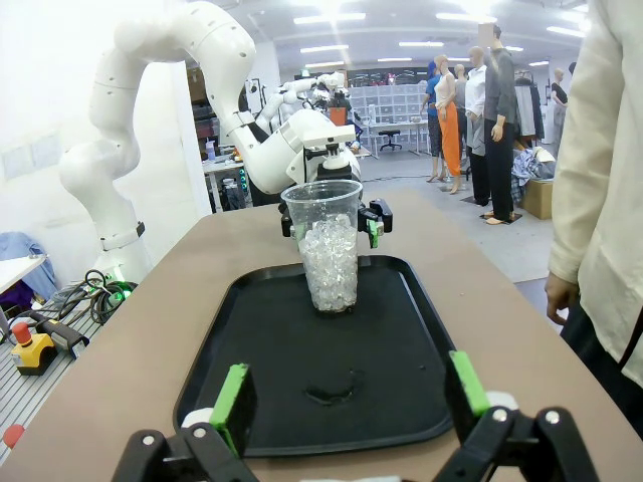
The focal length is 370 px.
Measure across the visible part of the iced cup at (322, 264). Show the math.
Actual size: about 14.9 cm
Edge pixels: (322, 181), (322, 310)
Size in pixels = 310 - 181 = 129 px
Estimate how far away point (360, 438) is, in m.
0.249
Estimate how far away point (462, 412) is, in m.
0.107
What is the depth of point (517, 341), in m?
0.311
